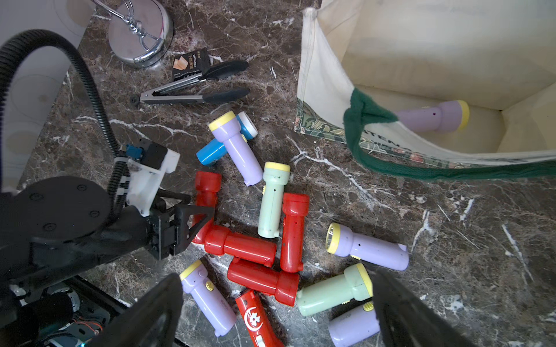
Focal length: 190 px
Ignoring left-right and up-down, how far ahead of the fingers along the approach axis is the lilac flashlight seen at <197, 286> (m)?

0.151

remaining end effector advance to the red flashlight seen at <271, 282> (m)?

0.146

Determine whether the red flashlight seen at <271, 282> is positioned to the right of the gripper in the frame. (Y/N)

N

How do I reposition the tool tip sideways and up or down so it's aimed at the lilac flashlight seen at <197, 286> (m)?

0.136 to the left, 0.220 down

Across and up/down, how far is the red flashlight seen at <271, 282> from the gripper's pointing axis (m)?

0.011 to the left, 0.203 down

